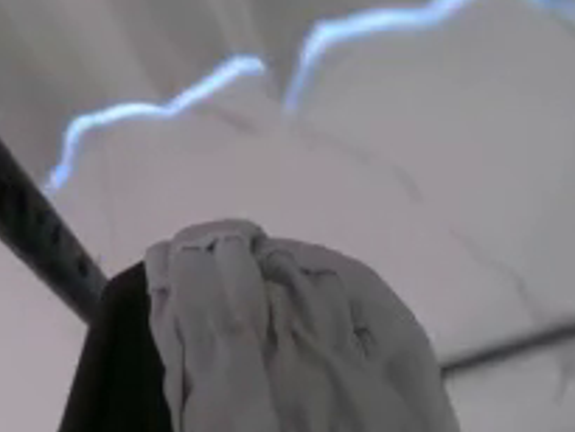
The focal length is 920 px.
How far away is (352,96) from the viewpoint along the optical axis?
4.709 ft

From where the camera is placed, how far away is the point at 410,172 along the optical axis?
1.352m

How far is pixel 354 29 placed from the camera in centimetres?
148.9

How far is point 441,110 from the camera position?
139.1cm

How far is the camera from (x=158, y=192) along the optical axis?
1421 mm

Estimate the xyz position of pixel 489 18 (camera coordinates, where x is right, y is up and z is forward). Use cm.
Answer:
(28.8, 28.5, 145.5)

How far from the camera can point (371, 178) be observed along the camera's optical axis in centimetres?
135.8

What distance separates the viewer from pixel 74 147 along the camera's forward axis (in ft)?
4.906

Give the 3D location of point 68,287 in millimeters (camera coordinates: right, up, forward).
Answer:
(-155, -51, 634)

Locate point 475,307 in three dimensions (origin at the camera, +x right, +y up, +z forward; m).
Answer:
(0.238, -0.122, 1.235)

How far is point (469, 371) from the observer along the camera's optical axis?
3.907ft

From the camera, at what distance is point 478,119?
1.375 meters
